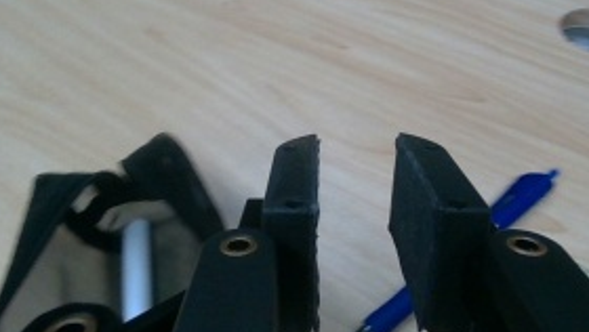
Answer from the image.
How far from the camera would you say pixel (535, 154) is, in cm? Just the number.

25.3

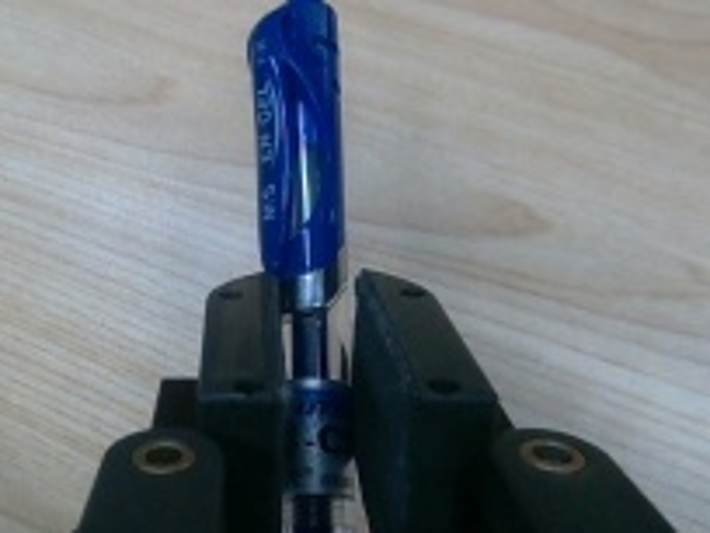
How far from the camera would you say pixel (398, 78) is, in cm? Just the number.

18.5

